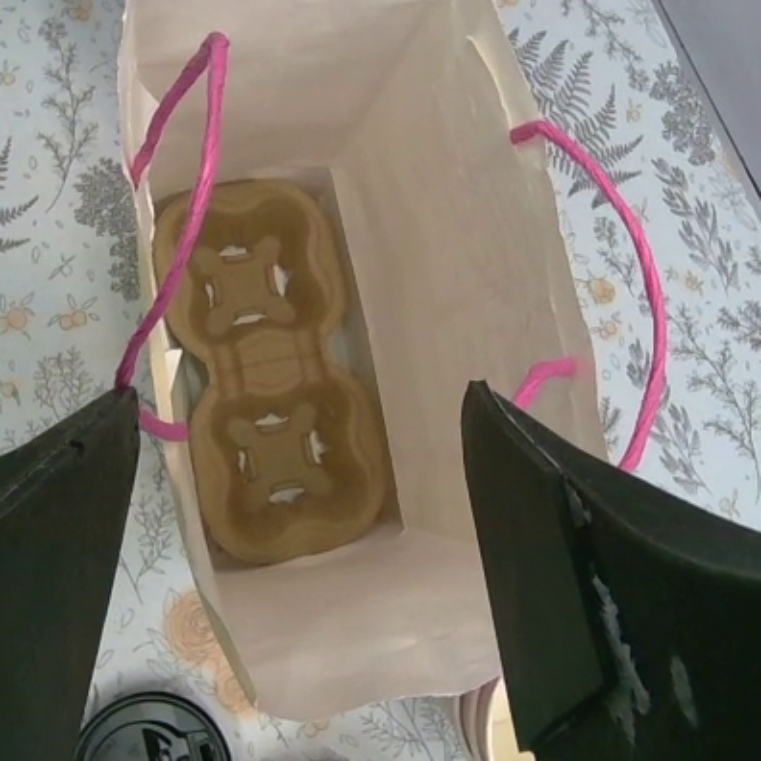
With the camera held level facing south, which way from centre lies the lid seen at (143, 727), east or west?
east
To separate the lid from the gripper, is it good advice to move the lid toward the camera image's left?
yes
